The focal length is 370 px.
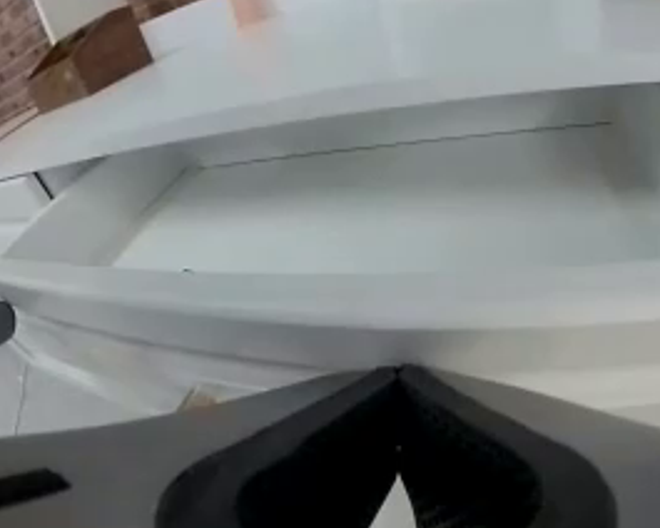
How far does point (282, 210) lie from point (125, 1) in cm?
88.6

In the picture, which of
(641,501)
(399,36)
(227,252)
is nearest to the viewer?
(641,501)

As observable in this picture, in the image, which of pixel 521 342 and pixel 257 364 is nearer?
pixel 521 342

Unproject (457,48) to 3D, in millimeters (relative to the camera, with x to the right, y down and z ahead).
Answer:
(71, -123, 183)

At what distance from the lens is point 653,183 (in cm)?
21.2

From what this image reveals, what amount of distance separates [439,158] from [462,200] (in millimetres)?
71

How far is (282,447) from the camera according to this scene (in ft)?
0.246

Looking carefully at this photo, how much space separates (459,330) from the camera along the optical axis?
0.106 m

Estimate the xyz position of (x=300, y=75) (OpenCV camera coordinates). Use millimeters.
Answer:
(-22, -118, 221)

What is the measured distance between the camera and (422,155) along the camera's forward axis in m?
0.342

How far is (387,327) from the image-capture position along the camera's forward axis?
11.3cm

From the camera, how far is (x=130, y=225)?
43.6cm

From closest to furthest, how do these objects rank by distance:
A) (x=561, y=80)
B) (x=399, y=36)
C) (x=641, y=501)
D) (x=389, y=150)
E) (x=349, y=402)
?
(x=641, y=501)
(x=349, y=402)
(x=561, y=80)
(x=399, y=36)
(x=389, y=150)

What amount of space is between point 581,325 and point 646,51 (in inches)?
5.64

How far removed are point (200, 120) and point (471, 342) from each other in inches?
7.98

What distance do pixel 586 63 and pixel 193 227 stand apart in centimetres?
36.8

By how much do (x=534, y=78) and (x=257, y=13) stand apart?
699 millimetres

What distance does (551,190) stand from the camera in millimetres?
252

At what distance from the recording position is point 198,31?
0.756 meters

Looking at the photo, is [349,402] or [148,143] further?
[148,143]

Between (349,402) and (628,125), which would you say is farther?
(628,125)

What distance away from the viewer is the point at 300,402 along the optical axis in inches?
3.73

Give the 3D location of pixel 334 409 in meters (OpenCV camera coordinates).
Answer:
(0.001, 0.035, 0.090)
